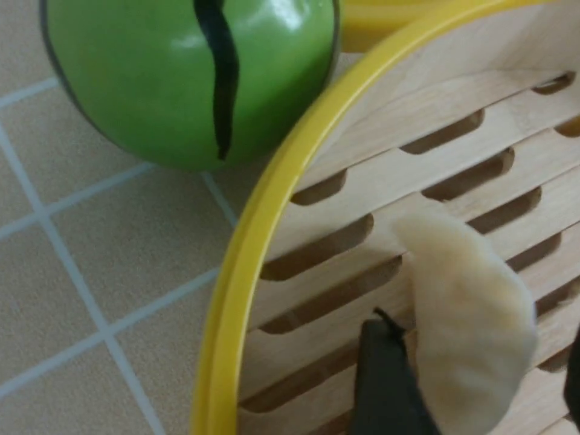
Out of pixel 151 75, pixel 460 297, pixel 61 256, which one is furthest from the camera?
pixel 61 256

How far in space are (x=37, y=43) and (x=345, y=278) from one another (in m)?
0.132

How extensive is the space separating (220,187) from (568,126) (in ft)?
0.389

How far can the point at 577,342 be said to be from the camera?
112mm

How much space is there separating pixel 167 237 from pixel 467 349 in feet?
0.308

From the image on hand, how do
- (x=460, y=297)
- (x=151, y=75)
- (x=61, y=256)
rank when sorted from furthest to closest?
(x=61, y=256), (x=460, y=297), (x=151, y=75)

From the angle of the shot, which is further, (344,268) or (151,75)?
(344,268)

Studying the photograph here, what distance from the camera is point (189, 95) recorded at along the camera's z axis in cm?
12.4

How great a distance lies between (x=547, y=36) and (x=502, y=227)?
0.066 metres

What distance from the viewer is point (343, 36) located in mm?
157

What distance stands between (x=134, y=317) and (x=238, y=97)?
0.076 meters

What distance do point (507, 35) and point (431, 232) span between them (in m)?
0.071

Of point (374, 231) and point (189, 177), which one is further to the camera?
point (189, 177)

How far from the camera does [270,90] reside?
0.427ft

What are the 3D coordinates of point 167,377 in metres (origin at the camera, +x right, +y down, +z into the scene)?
(-0.036, 0.047, 0.159)

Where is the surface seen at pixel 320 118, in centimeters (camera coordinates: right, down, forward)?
(0.7, -2.2, 12.3)

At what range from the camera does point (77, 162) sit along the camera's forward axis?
17.5 centimetres

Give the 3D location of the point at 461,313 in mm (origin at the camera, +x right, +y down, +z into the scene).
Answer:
(43, 24, 140)

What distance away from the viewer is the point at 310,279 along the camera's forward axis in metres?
0.148

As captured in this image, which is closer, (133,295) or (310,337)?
(310,337)

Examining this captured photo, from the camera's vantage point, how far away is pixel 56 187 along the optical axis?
0.560 feet

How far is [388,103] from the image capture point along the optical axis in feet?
0.566

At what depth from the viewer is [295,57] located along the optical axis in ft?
0.422
